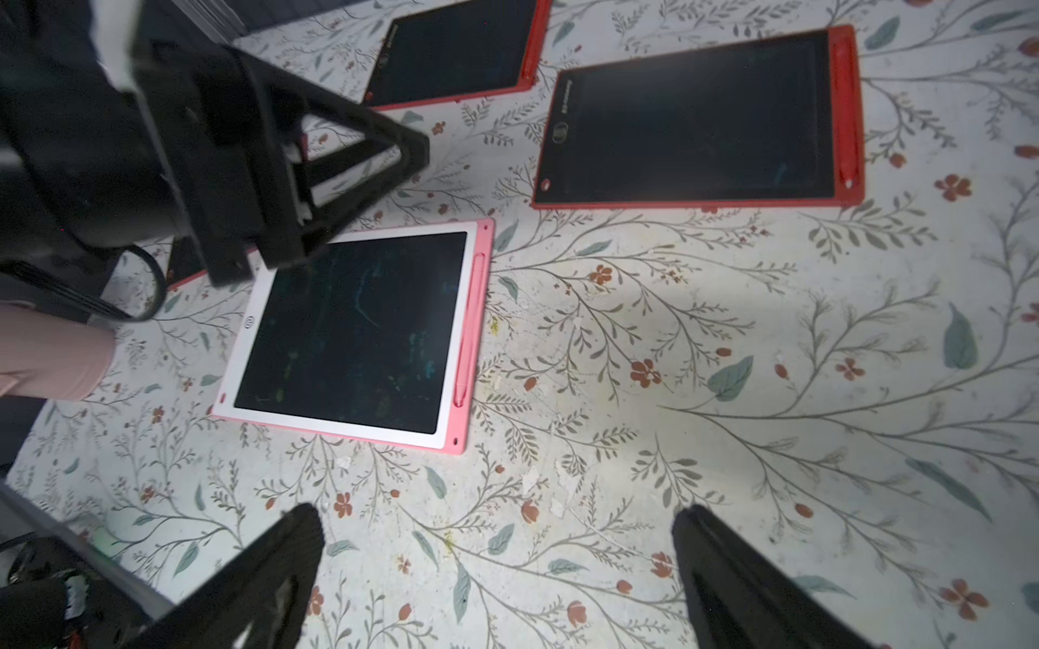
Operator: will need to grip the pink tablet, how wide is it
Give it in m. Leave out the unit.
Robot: 0.188
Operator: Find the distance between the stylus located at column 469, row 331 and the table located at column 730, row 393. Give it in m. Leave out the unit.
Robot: 0.187
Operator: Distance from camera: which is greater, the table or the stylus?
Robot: stylus
